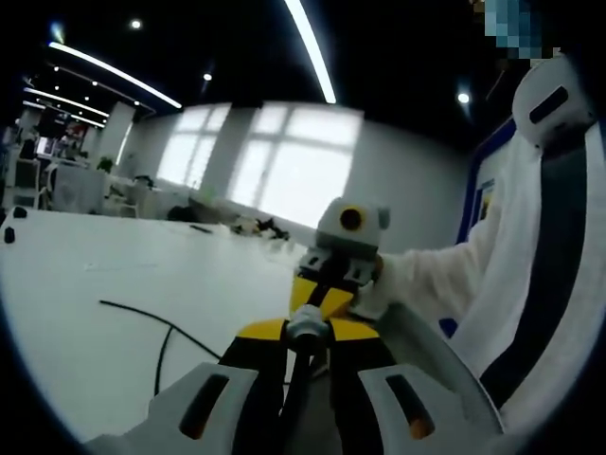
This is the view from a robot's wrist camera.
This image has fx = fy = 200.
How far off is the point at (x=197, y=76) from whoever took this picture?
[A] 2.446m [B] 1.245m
A
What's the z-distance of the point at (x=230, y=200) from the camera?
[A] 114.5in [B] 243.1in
A
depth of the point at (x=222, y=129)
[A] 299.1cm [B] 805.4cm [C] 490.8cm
A
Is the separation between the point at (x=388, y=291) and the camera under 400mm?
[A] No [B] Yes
B
